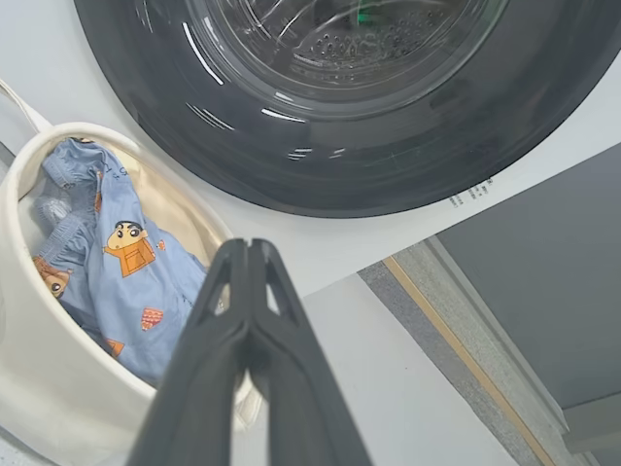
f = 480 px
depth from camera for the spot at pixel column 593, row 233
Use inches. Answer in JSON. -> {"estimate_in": 72.7}
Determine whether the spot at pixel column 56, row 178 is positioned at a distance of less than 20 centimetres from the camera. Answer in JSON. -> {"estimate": false}
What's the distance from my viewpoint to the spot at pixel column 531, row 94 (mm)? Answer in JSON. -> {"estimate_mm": 468}
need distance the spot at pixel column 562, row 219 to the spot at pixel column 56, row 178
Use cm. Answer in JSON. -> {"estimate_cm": 181.6}
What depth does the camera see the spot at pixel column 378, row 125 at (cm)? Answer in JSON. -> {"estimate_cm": 52.3}
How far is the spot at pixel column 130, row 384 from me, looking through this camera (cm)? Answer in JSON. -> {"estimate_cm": 38.5}
